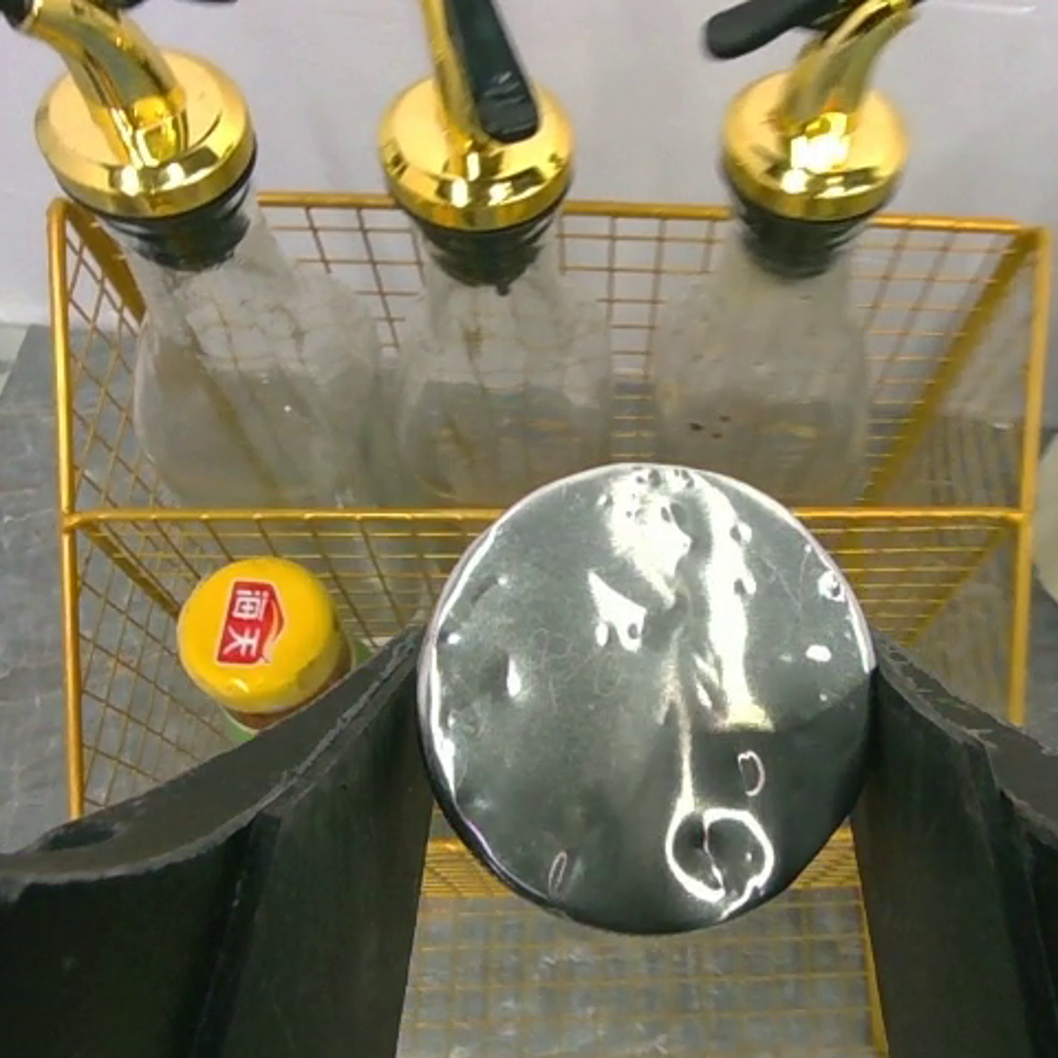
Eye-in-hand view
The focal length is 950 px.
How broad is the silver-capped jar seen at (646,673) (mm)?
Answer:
approx. 58 mm
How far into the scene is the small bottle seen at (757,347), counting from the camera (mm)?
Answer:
approx. 216 mm
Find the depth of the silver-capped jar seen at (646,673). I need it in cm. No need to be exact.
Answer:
approx. 12 cm
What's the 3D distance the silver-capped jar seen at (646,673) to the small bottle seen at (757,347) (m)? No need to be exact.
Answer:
approx. 0.11 m
